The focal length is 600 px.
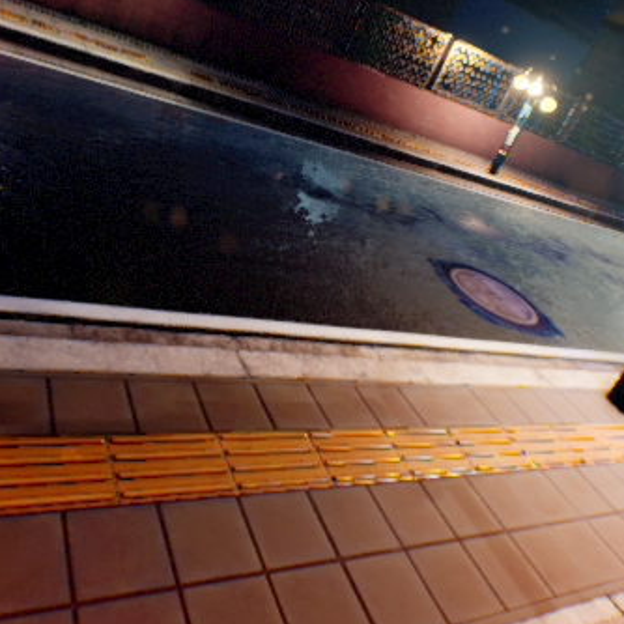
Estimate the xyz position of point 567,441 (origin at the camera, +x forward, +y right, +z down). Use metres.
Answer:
(4.24, 1.69, 0.82)

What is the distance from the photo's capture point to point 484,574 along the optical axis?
2.90m

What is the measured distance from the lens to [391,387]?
3846 millimetres

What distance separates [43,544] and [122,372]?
3.06 feet

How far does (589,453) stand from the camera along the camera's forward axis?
13.9ft

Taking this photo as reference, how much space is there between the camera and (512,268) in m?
8.16

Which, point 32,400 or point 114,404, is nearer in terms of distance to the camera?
point 32,400

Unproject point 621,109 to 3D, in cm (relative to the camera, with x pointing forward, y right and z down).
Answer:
(1851, 985, -653)

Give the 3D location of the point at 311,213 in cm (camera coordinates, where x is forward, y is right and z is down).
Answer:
(657, -2, -112)

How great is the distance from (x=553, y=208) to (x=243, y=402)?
1282 centimetres

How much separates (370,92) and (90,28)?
5872 mm

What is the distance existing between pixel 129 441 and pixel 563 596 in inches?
81.4

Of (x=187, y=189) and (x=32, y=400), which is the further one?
(x=187, y=189)

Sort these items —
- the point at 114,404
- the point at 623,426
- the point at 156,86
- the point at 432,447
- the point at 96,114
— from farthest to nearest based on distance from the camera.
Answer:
the point at 156,86
the point at 96,114
the point at 623,426
the point at 432,447
the point at 114,404

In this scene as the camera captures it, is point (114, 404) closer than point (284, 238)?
Yes

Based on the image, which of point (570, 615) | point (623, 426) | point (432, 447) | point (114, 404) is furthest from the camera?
point (623, 426)

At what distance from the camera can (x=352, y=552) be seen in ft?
8.72

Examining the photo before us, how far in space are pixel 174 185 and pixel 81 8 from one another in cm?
553

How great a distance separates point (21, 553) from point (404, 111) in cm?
1247

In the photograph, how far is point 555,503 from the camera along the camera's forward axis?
11.8 feet

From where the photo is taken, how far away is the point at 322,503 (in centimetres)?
280

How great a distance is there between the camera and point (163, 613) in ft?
6.90

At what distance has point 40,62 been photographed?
23.2ft
